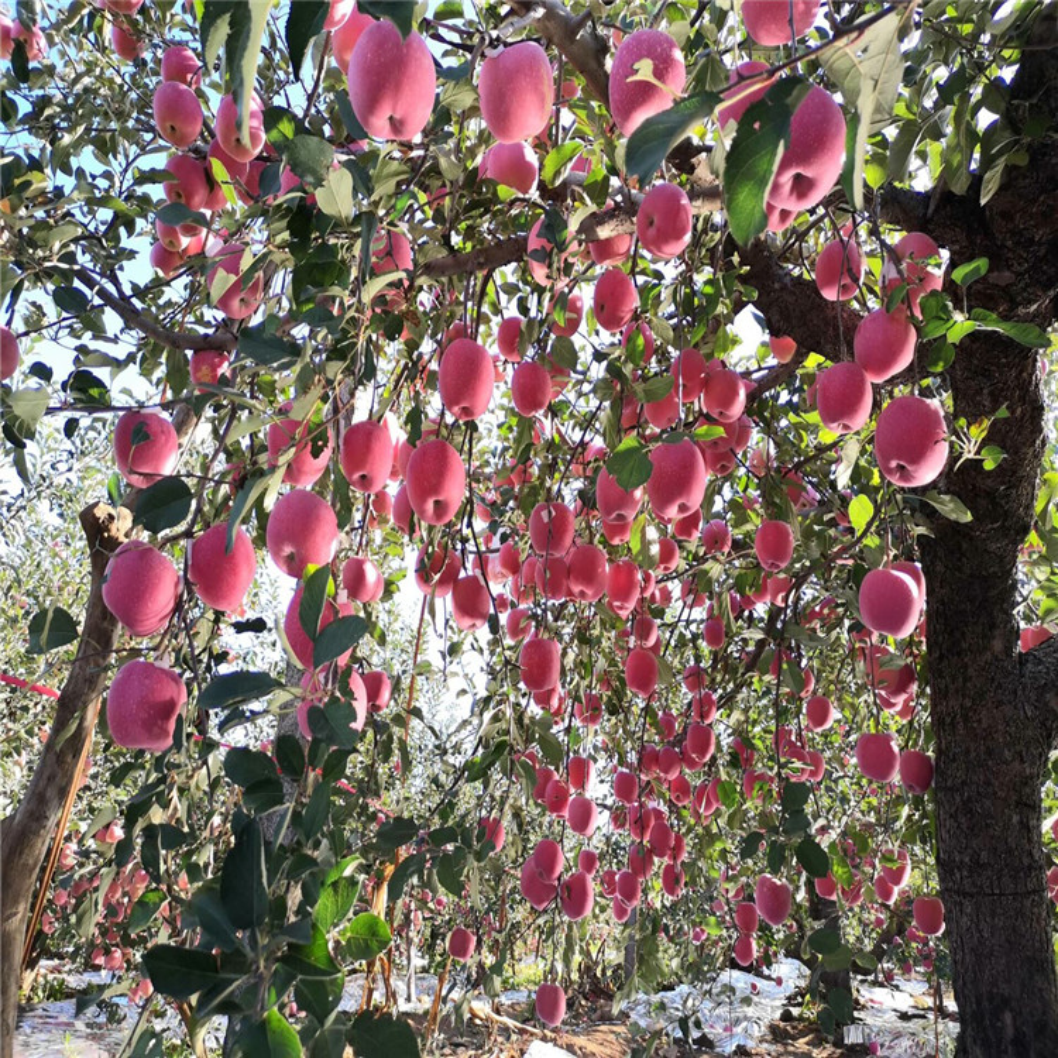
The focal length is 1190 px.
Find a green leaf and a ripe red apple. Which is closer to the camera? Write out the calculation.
Green leaf: pixel (866, 88), depth ≈ 61.1 cm
Ripe red apple: pixel (807, 158), depth ≈ 73.4 cm
Comparison: 61.1 < 73.4
Answer: green leaf
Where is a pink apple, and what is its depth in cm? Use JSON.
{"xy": [391, 82], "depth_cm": 80.9}
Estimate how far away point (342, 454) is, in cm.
99.7
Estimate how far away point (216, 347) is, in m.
1.21
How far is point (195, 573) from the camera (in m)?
0.94
